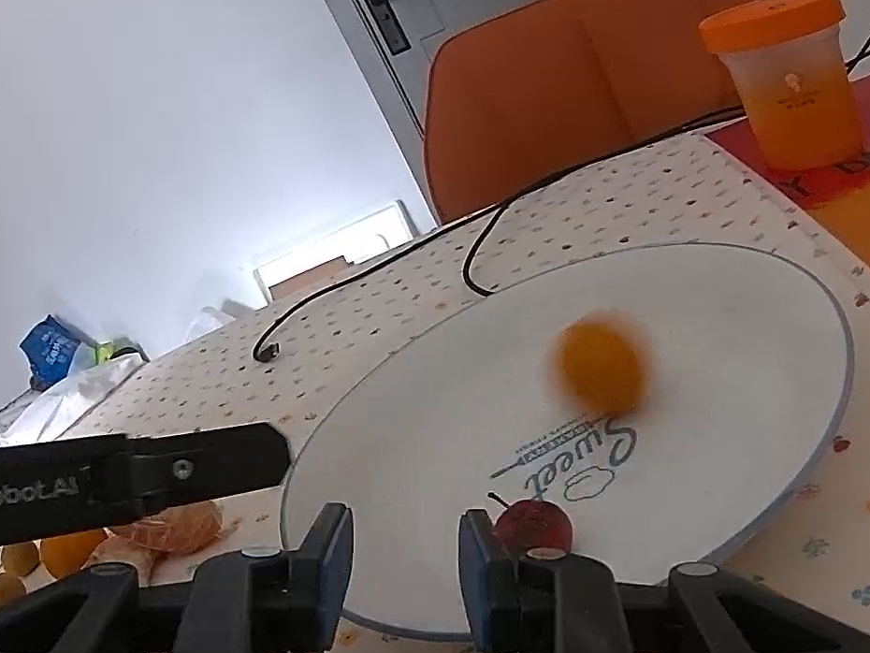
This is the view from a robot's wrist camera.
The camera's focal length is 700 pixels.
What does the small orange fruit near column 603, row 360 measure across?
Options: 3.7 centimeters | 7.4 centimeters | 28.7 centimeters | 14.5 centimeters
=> 3.7 centimeters
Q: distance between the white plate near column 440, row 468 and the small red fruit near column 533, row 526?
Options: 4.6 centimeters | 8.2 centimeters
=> 8.2 centimeters
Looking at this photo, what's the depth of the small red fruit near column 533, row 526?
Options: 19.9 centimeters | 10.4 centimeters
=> 19.9 centimeters
